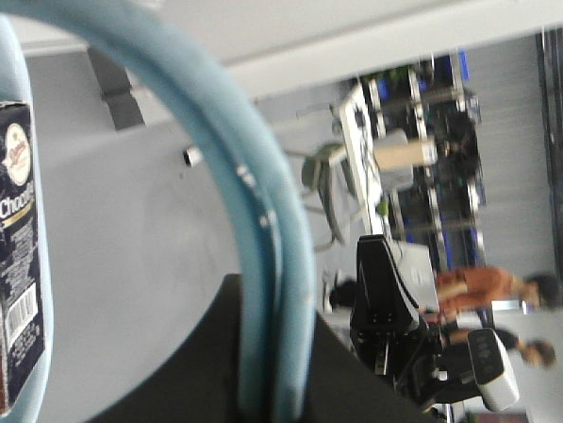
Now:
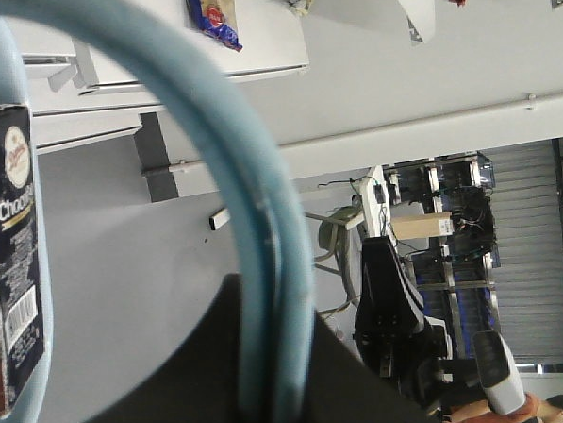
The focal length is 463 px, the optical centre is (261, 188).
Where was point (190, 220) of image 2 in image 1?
[162, 153]
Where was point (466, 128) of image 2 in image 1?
[448, 27]
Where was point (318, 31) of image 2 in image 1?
out of view
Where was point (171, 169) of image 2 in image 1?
[133, 93]
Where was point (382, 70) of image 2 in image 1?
out of view
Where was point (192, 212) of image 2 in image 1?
[163, 144]
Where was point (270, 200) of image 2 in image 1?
moved
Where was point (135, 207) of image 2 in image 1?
[98, 136]
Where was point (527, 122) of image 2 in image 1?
[513, 15]
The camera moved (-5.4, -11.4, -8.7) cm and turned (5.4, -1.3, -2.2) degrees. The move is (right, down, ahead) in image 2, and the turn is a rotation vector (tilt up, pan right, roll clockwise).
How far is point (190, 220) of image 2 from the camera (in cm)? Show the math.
In image 1: (162, 153)
Lens distortion: small
Corrected for the turn = (162, 153) rotated by (-5.4, 1.3, 2.2) degrees = (174, 193)
Disparity in y = 193 − 220 = -27 px
Pixels from centre = 193 − 188 = 5 px
Depth = (focal length × move down − pixels from centre × move ahead) ÷ disparity = (463 × (-11.4) − 5 × (-8.7)) ÷ (-27) = (-5278.2 − (-43.5)) ÷ (-27) = -5234.7 ÷ (-27) = 193.9 cm
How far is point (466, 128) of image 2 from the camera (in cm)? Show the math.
In image 1: (448, 27)
Lens distortion: small
Corrected for the turn = (448, 27) rotated by (-5.4, 1.3, 2.2) degrees = (460, 80)
Disparity in y = 80 − 128 = -48 px
Pixels from centre = 80 − 188 = -108 px
Depth = (focal length × move down − pixels from centre × move ahead) ÷ disparity = (463 × (-11.4) − (-108) × (-8.7)) ÷ (-48) = (-5278.2 − 939.6) ÷ (-48) = -6217.8 ÷ (-48) = 129.5 cm
